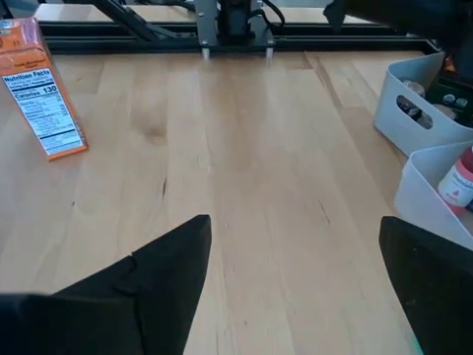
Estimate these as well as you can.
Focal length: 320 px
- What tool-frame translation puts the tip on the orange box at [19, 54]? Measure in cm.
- left: 22.4 cm, up: 5.7 cm, forward: 19.3 cm
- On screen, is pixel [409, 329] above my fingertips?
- no
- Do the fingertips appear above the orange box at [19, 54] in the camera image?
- no
